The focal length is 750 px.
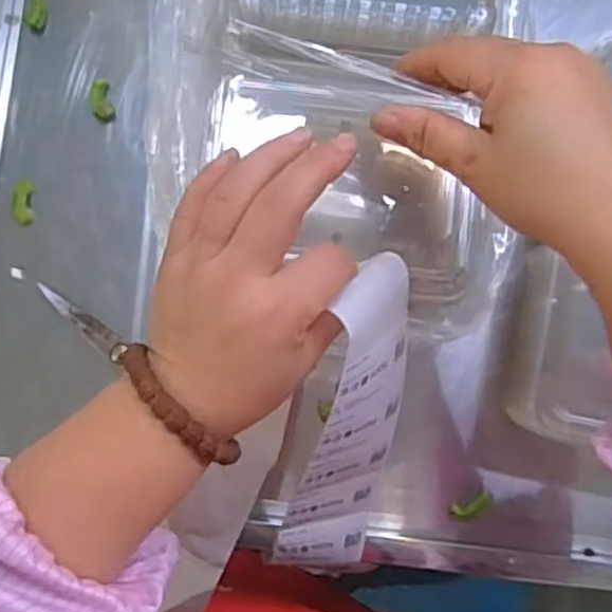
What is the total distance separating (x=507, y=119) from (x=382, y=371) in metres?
0.14

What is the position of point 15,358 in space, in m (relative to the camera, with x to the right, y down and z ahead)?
(-0.200, 0.036, 0.518)

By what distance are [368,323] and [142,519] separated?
0.437 feet

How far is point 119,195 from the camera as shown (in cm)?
53.2

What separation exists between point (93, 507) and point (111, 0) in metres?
0.38

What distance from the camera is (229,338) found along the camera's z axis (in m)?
0.31

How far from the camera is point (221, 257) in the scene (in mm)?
315

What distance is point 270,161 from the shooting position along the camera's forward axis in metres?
0.32

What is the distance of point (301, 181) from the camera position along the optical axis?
30.8 centimetres

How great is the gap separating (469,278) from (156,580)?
0.830 ft

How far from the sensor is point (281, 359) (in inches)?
12.67

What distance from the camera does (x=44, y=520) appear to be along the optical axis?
317 millimetres

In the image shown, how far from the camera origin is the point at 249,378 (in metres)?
0.32

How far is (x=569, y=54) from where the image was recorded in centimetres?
31.0

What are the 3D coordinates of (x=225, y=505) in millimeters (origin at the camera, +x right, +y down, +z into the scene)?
(-50, 123, 466)

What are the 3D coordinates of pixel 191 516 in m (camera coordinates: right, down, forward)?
(-0.072, 0.132, 0.477)
